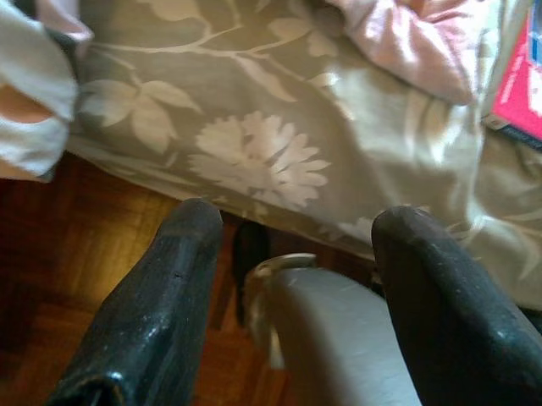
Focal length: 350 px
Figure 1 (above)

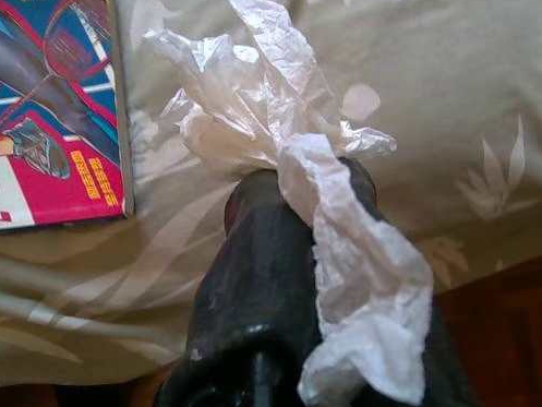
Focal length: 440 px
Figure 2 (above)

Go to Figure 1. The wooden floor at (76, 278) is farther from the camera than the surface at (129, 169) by 29.7 cm.
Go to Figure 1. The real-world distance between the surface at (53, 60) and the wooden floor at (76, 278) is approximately 54.8 cm.
